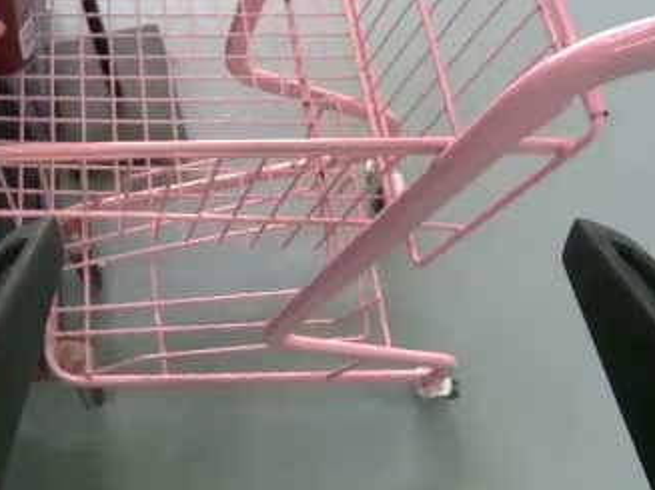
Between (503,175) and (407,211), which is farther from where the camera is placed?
(503,175)

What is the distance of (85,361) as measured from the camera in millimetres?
916

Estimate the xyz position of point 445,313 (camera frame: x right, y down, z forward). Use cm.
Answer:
(19.9, 12.0, 117.0)

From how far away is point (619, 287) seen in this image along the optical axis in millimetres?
97

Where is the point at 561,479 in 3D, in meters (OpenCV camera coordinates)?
(0.371, 0.378, 1.093)

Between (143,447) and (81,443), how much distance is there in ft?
0.316

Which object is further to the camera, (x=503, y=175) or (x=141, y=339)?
(x=503, y=175)

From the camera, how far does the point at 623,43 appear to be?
11.81 inches

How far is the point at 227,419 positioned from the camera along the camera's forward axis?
1.037 meters

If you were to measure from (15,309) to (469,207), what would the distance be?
4.017ft

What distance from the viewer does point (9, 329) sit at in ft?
0.273

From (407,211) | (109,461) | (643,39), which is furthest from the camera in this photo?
(109,461)

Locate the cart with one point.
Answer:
[183, 163]

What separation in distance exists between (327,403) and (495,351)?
1.009ft

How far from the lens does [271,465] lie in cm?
102.2

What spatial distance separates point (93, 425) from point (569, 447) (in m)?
0.771

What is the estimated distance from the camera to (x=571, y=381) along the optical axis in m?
1.161

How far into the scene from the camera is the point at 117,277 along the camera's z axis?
105.4cm
